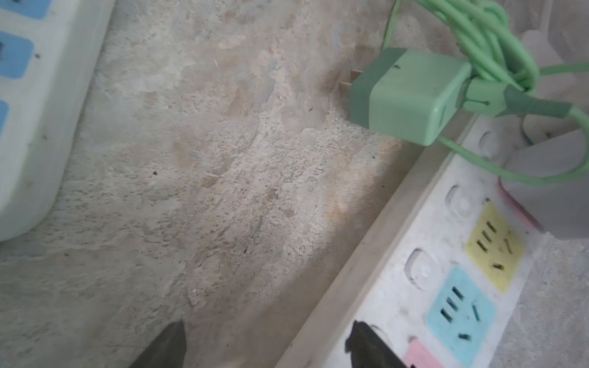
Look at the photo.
Prompt: hey which is further back, pixel (372,54) or pixel (128,292)
Response: Pixel (372,54).

Prompt: Checking: how far is pixel (128,292) from pixel (518,196)?
Response: 0.204 metres.

Prompt: How far would I have to move to get from pixel (299,89) to pixel (372,54) in a straight line?
Response: 0.060 metres.

